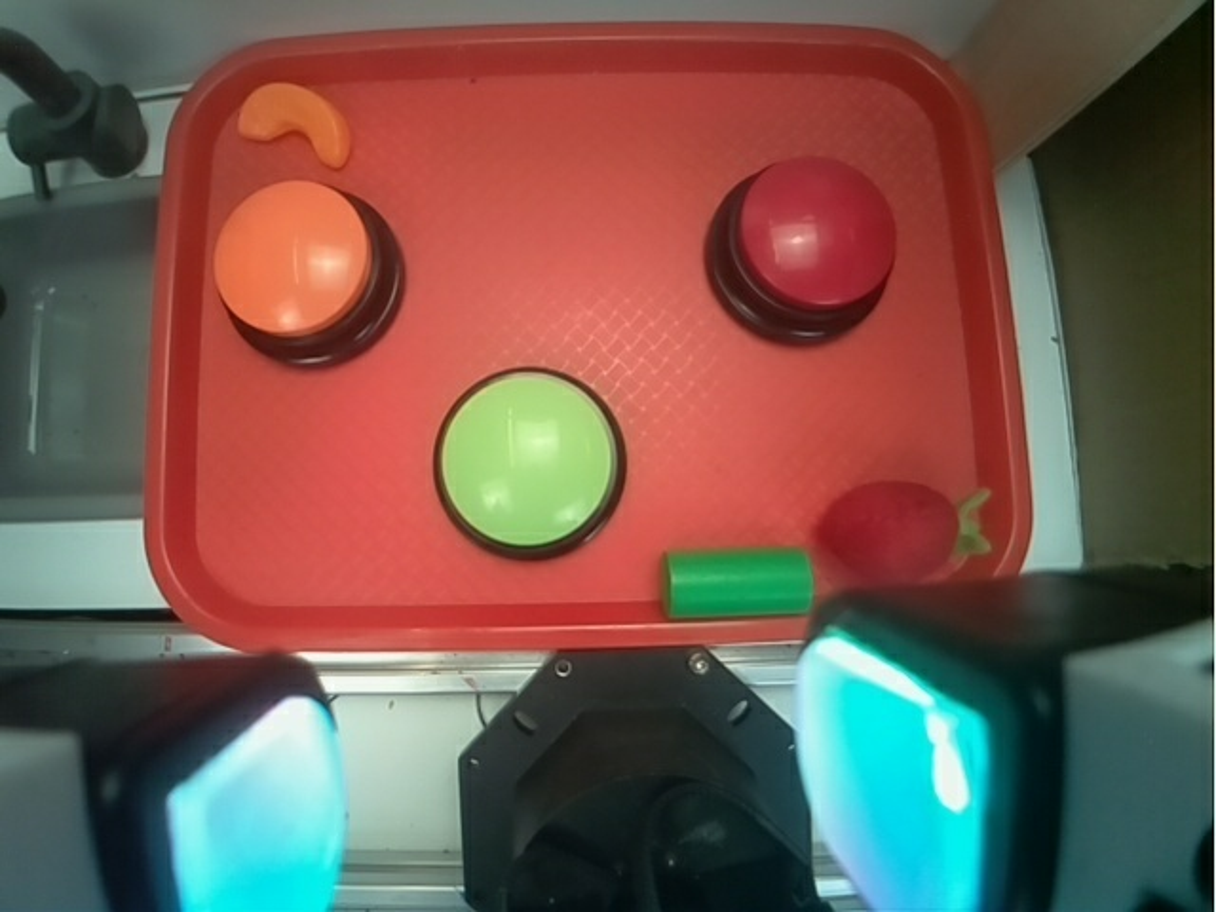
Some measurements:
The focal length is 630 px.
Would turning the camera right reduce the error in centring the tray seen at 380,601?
no

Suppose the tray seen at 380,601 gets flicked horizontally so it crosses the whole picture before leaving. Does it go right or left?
right

